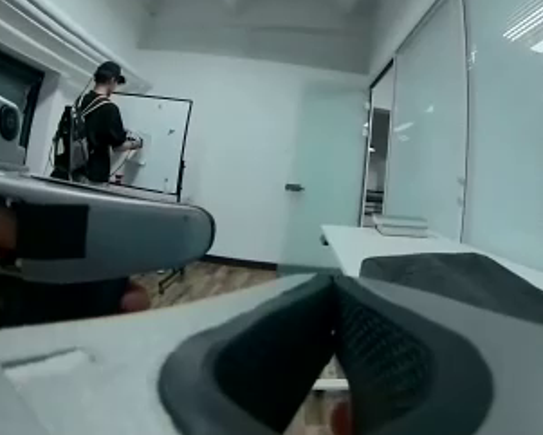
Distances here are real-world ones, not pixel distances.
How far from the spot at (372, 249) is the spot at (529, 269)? 54.0 cm.
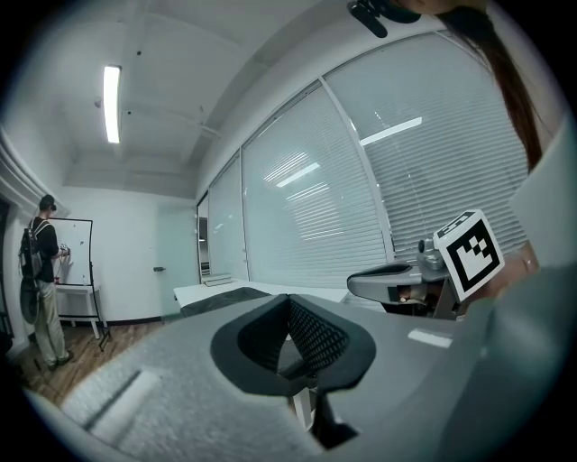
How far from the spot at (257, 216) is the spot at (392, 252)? 99.8 cm.
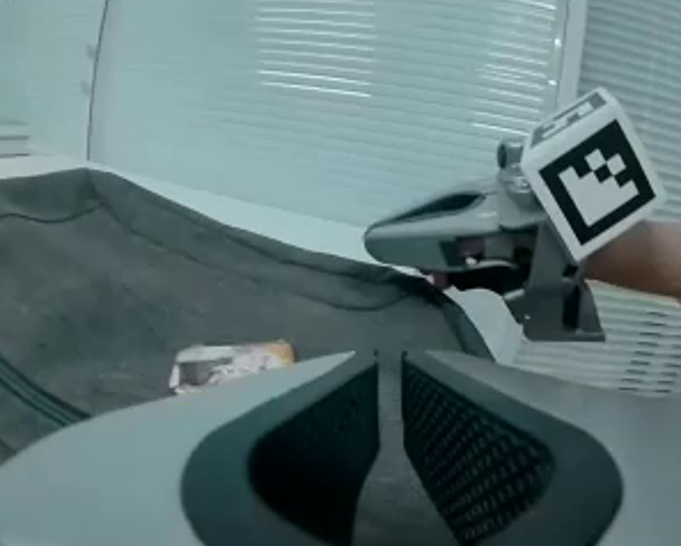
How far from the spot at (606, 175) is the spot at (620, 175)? 0.8 cm.
